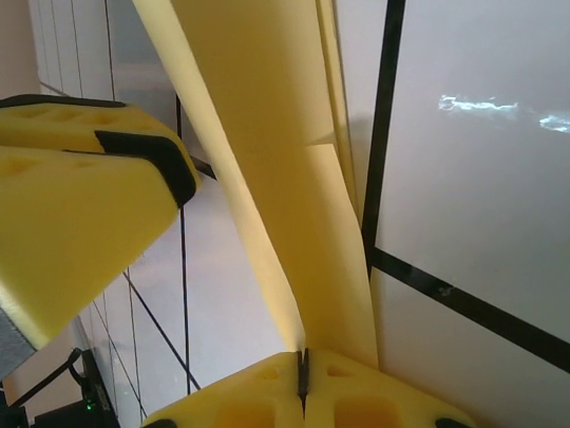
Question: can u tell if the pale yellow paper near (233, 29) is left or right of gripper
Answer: Left

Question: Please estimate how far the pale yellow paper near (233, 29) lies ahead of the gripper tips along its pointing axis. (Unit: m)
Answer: 0.024 metres

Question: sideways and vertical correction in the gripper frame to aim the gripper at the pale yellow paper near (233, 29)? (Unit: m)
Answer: Left by 0.014 metres, up by 0.070 metres

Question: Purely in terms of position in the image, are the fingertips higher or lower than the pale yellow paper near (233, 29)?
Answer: Lower

